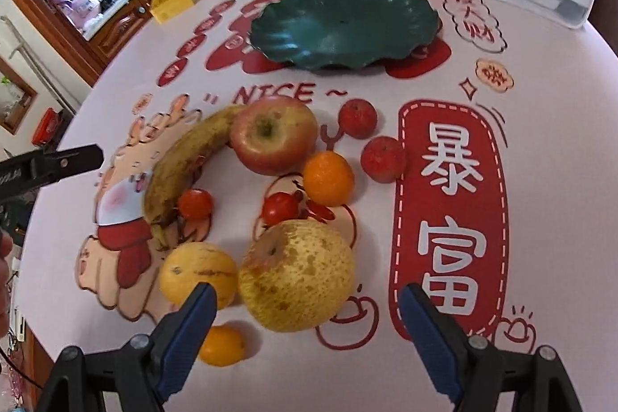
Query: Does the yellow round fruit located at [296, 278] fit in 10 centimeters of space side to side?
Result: yes
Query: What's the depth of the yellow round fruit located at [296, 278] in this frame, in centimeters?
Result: 13.1 centimeters
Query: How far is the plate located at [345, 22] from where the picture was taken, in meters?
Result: 0.277 meters
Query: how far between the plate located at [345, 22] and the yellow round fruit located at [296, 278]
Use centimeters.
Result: 30.9 centimeters
